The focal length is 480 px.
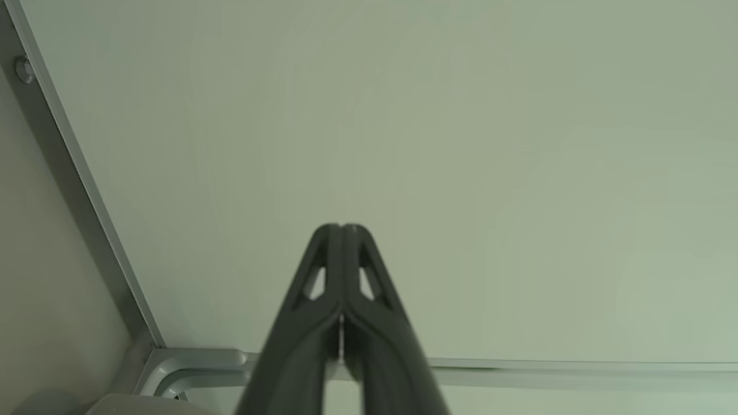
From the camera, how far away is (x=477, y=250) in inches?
27.89

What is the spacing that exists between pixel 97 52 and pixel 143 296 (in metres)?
0.418

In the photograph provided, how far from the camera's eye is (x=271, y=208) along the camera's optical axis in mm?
675

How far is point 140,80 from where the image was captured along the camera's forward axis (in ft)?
1.864

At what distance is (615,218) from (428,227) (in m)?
0.247

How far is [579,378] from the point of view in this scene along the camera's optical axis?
2.775 ft

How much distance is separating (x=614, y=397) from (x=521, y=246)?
39.3cm

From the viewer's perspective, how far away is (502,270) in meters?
0.728

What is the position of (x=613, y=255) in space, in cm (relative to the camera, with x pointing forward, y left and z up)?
(69.8, -34.7, -6.9)

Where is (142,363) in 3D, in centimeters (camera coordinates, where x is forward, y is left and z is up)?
(90.1, 44.8, -31.1)

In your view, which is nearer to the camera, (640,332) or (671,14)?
(671,14)

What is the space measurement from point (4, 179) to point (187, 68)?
29.3 centimetres

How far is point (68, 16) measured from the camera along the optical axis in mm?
523

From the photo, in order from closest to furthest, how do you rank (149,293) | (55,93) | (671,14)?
(671,14)
(55,93)
(149,293)

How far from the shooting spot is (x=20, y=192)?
0.606 m

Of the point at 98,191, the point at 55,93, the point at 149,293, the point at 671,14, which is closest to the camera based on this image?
the point at 671,14

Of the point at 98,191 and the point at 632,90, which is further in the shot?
the point at 98,191

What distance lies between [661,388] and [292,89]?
79.3 cm

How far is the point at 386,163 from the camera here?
63.0 centimetres

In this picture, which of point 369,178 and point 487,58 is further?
point 369,178

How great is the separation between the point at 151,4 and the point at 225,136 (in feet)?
0.581

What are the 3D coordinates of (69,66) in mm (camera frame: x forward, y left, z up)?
(556, 371, 177)

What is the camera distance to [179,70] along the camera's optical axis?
561 mm
